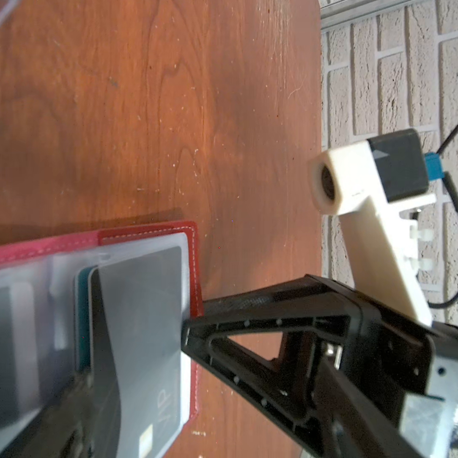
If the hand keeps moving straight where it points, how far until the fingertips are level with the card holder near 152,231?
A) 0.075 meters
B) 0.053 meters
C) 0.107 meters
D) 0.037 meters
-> B) 0.053 meters
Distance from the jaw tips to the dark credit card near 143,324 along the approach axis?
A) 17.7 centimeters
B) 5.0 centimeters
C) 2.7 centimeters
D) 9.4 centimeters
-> C) 2.7 centimeters
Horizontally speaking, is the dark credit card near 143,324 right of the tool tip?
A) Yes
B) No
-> B) No
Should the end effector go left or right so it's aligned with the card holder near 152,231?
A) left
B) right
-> A) left
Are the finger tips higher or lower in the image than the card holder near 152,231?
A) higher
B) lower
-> B) lower
